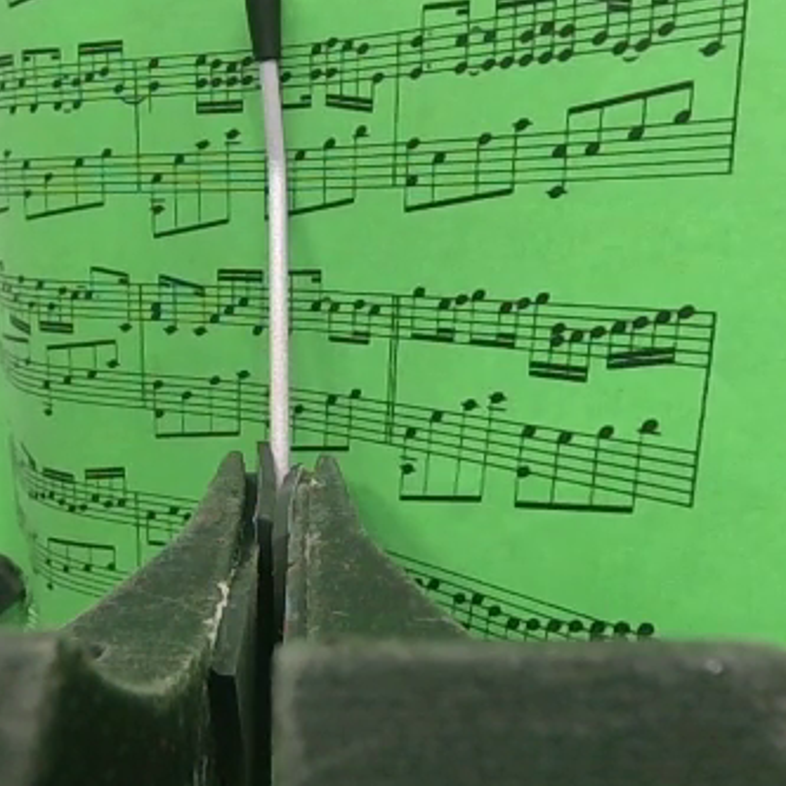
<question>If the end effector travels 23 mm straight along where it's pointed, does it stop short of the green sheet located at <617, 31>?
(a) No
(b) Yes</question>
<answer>b</answer>
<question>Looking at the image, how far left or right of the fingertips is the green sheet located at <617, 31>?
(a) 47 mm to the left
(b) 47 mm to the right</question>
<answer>b</answer>
